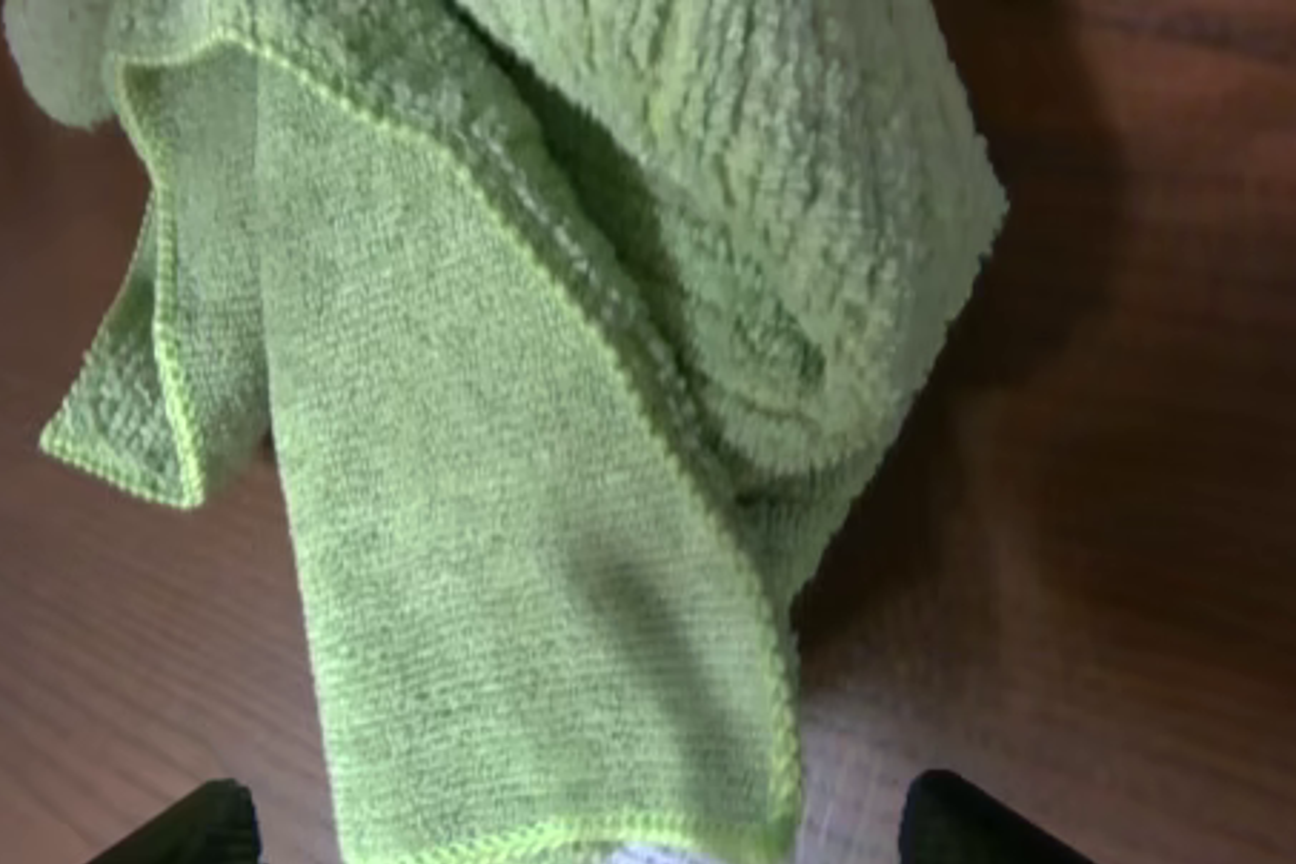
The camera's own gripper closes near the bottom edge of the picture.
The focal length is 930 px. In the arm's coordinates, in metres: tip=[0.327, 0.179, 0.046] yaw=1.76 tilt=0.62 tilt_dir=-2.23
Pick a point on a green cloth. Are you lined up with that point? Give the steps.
Green cloth: at (556, 256)
Where the gripper would land if it went straight down: (642, 793)
Gap right in the picture ≈ -0.003 m
Gap up in the picture ≈ 0.063 m
Picture right, in the arm's axes = (cos(yaw), sin(yaw)) = (cos(1.76), sin(1.76)) = (-0.188, 0.982)
Picture up, in the arm's axes = (-sin(yaw), cos(yaw)) = (-0.982, -0.188)
Move = gap right · picture right + gap up · picture up = -0.003 · (-0.188, 0.982) + 0.063 · (-0.982, -0.188) = (-0.061, -0.015) m
New position = tip + move = (0.327, 0.179) + (-0.061, -0.015) = (0.266, 0.164) m
Length of the move = √((-0.061)² + (-0.015)²) = 0.063 m
Lined up (within 0.02 m)? 0.063 ≥ 0.02, so no
